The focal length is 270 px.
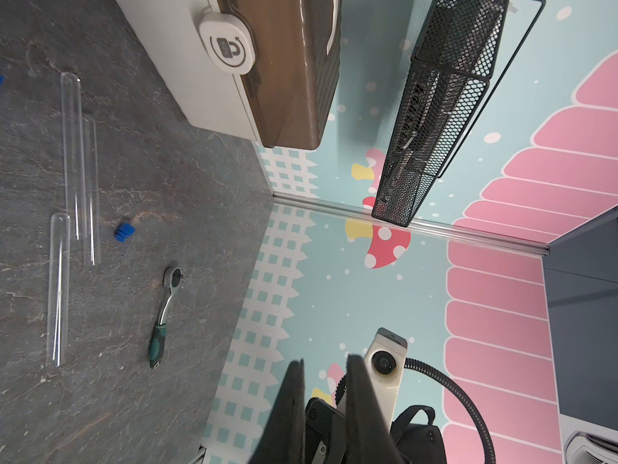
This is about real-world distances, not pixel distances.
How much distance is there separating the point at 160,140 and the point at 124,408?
37.3 cm

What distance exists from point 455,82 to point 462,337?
2.455ft

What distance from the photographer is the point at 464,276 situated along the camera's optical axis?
85.2 cm

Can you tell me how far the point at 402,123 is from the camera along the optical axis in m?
0.346

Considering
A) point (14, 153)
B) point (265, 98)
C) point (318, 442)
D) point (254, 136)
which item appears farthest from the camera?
point (254, 136)

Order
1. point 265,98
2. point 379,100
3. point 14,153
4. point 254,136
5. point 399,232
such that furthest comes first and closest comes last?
1. point 399,232
2. point 379,100
3. point 254,136
4. point 265,98
5. point 14,153

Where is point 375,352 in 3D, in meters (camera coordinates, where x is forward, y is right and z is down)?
(0.255, 0.065, 0.109)

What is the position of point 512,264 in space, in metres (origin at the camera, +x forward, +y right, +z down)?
(0.854, 0.677, 0.100)

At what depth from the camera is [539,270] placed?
0.842 meters

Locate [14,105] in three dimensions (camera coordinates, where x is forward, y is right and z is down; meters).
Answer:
(0.225, -0.238, -0.096)

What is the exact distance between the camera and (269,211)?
0.907 meters

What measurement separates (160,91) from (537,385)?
109.1cm

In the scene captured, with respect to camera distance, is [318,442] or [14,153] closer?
[318,442]

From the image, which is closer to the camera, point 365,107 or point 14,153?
point 14,153

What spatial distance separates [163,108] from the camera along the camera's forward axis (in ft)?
1.240

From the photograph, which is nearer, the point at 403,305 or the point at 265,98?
the point at 265,98

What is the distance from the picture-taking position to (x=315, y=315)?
84.7 centimetres

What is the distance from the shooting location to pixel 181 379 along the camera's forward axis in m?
0.562

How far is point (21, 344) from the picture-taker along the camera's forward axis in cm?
26.5

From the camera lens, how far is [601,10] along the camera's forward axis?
1.088 ft

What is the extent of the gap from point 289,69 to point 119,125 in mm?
207

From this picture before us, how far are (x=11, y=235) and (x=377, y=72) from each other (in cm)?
53.2

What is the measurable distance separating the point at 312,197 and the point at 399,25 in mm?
590
